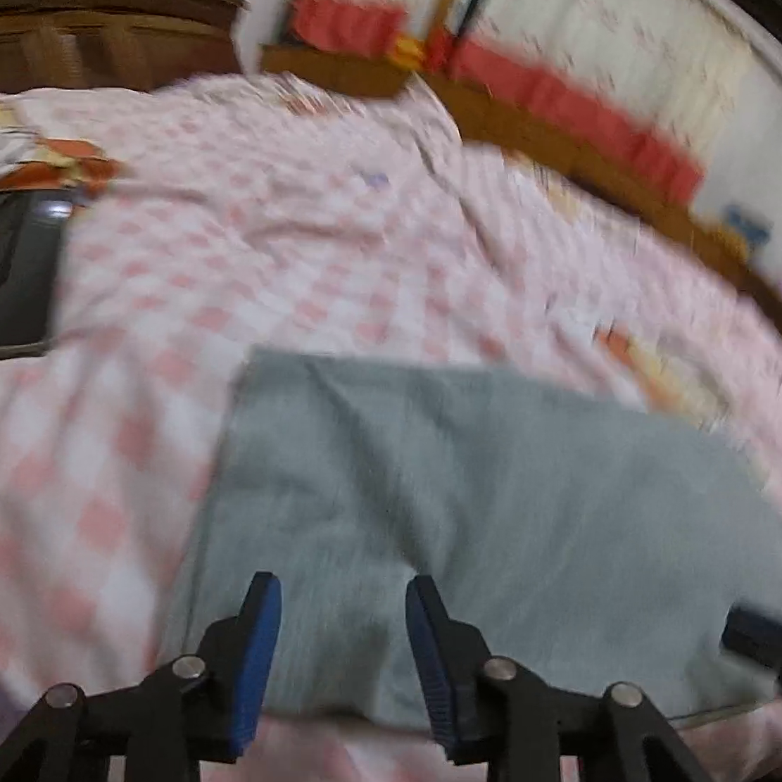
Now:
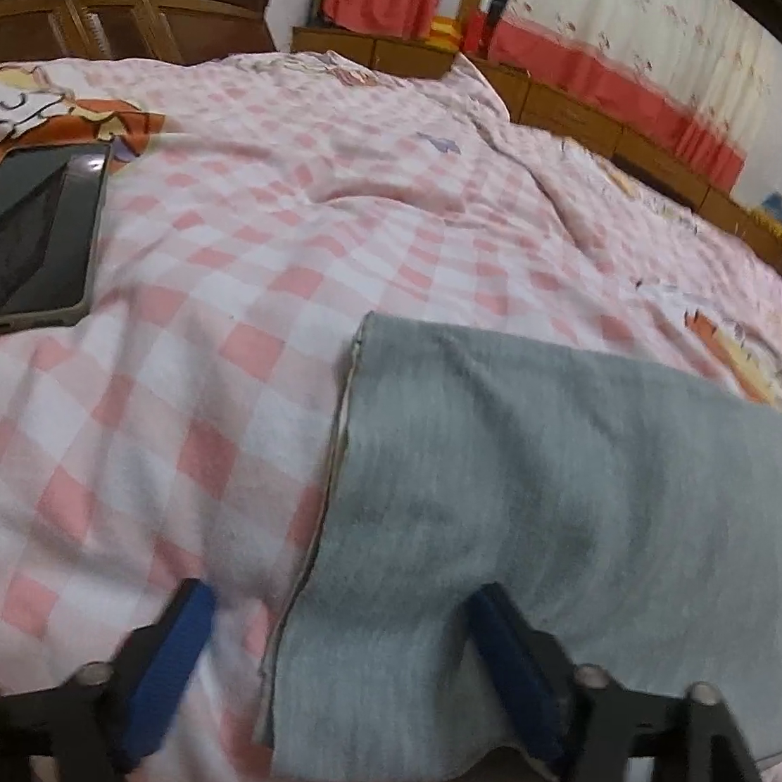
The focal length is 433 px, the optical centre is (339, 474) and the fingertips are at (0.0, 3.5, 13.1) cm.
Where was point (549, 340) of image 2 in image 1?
[416, 361]
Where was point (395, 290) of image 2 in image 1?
[287, 324]
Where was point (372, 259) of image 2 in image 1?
[274, 299]
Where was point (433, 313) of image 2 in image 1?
[313, 343]
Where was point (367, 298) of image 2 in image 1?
[259, 332]
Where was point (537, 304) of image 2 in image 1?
[416, 330]
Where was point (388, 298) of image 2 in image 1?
[279, 331]
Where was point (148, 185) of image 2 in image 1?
[103, 233]
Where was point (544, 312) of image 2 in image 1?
[419, 337]
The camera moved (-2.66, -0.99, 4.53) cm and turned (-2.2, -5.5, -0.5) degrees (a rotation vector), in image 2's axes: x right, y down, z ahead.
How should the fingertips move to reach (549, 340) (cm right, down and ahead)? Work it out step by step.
In image 1: (416, 361)
Lens distortion: too large to triangulate
Estimated depth ≈ 15.9 cm
Right of the camera ≈ 8.7 cm
Down from the camera ≈ -5.6 cm
From the fingertips = (right, down, depth) − fingertips = (8.7, -5.6, 15.9) − (0.0, 3.5, 13.1) = (8.7, -9.1, 2.8) cm
Between the fingers? no
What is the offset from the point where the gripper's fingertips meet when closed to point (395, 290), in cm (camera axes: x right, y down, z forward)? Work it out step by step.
In image 1: (287, 324)
Lens distortion: too large to triangulate
Estimated depth ≈ 15.0 cm
Right of the camera ≈ 2.1 cm
Down from the camera ≈ -6.9 cm
From the fingertips = (right, down, depth) − fingertips = (2.1, -6.9, 15.0) − (0.0, 3.5, 13.1) = (2.1, -10.4, 1.9) cm
Between the fingers? no
